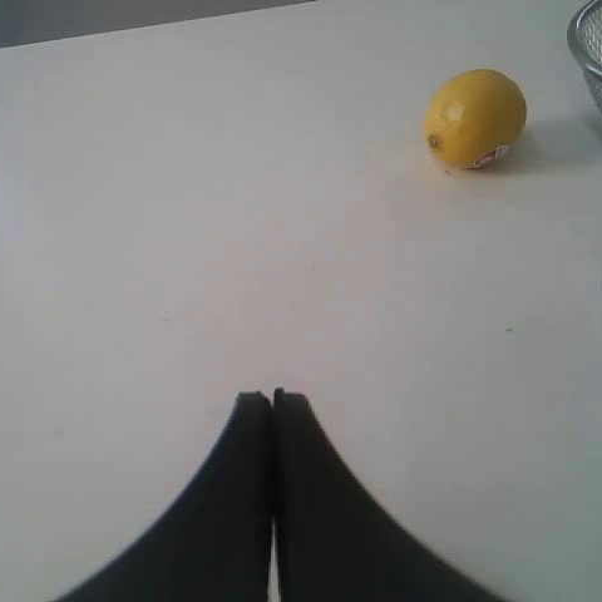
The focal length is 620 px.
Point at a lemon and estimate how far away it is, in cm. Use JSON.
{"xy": [477, 119], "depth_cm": 36.1}
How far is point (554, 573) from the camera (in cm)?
21.1
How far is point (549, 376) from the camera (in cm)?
27.2
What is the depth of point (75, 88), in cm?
56.9
